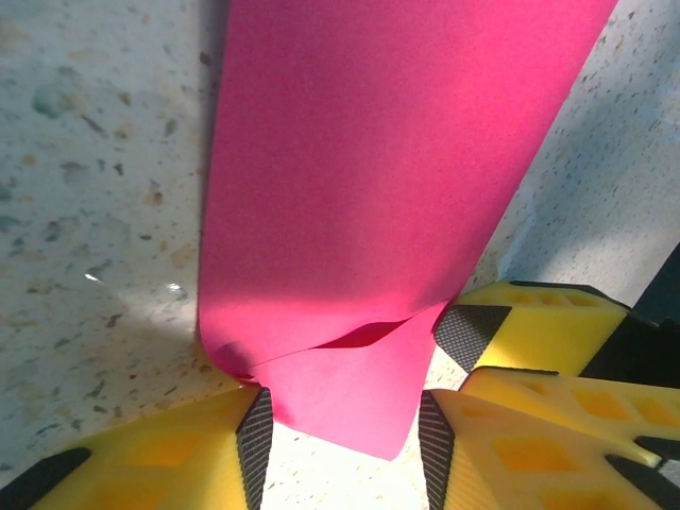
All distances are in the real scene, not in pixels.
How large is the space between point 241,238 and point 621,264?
34.1 cm

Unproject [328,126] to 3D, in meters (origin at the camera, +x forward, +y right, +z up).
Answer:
(0.070, -0.002, 0.021)

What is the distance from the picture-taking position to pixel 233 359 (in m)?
0.085

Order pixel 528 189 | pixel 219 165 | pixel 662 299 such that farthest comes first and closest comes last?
1. pixel 662 299
2. pixel 528 189
3. pixel 219 165

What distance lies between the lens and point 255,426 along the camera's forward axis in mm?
79

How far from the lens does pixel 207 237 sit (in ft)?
0.220

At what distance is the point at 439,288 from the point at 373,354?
29 millimetres

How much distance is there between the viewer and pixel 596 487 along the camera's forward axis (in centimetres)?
5.5

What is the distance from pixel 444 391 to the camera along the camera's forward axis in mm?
85

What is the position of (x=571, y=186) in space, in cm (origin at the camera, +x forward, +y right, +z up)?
(16.3, 9.2, 2.7)

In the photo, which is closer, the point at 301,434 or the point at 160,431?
the point at 160,431

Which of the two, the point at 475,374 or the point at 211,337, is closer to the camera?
the point at 211,337

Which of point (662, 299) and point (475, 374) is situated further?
point (662, 299)

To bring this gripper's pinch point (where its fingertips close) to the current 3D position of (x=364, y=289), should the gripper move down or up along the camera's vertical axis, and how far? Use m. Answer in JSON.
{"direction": "up", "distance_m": 0.026}

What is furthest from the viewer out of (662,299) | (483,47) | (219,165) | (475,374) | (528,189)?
(662,299)

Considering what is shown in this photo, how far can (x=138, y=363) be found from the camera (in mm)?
71

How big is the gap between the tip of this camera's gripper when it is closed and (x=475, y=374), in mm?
36

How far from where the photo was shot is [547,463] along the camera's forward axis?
0.209 feet

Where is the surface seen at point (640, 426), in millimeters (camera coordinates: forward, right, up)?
(88, 65, -37)

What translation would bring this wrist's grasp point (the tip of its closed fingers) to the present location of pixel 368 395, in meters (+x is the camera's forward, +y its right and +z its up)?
(0.043, 0.008, -0.012)

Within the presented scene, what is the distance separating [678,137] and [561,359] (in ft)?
0.578

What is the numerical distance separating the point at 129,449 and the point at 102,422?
13 millimetres

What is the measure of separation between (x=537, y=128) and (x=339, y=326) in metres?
0.078

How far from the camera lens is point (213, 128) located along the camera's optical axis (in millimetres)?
59

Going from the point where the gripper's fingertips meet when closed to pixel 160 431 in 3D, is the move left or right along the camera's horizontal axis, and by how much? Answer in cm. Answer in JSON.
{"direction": "left", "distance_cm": 3.2}

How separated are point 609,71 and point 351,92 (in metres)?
0.112

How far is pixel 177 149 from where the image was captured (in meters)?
0.057
